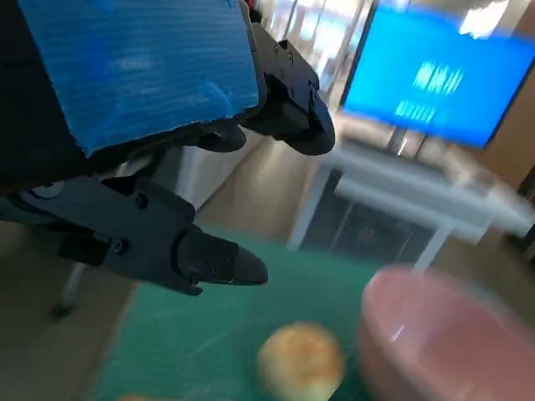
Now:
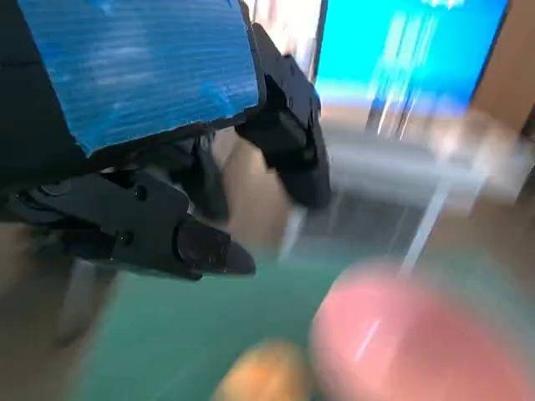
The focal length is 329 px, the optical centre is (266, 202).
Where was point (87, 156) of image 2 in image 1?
on the gripper
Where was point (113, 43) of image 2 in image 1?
on the gripper
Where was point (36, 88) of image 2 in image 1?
on the gripper
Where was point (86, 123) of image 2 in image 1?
on the gripper
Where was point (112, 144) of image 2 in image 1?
on the gripper
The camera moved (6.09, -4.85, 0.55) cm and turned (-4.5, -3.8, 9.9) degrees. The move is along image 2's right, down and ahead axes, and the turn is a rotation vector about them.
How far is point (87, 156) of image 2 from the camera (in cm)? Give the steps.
Same point in image 1: it moves with the camera, so can't triangulate
Depth by eye ≈ 5.4 cm
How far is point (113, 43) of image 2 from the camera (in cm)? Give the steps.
Same point in image 1: it moves with the camera, so can't triangulate
Depth by eye ≈ 5.3 cm
